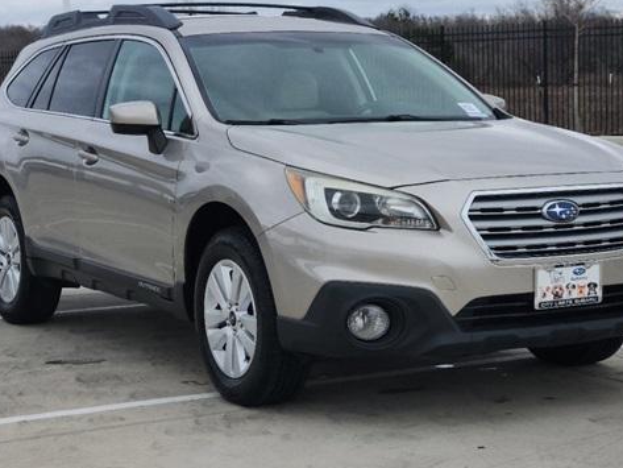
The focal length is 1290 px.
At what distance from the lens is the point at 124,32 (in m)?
7.24

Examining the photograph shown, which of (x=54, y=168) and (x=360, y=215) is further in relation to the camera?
(x=54, y=168)

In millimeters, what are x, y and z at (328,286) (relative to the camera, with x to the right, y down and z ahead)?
(70, 214, 5256)

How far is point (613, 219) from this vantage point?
18.4ft

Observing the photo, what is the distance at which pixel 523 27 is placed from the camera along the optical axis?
91.1ft

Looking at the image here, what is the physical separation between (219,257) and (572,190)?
1.60m

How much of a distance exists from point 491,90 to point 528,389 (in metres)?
25.1

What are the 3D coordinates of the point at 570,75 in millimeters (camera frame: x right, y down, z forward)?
(6258, -3811, 30961)

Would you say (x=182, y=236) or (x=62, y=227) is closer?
(x=182, y=236)

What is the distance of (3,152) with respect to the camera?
8.24 m

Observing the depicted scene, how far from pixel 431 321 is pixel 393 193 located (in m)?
0.55

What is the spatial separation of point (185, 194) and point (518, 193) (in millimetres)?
1633

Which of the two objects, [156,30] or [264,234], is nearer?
[264,234]

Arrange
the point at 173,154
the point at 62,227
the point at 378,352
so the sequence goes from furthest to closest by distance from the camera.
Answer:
the point at 62,227 → the point at 173,154 → the point at 378,352

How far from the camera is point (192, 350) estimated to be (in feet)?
24.1

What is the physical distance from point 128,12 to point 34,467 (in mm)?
3212

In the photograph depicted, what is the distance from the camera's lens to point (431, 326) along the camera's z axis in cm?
525

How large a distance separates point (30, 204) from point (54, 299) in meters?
0.68

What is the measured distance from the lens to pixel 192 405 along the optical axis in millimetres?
5956

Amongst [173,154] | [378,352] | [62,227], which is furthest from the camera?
[62,227]

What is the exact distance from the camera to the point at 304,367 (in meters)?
5.69

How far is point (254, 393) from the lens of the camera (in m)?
5.70

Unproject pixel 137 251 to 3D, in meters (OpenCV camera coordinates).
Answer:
(-0.89, 0.09, 6.64)
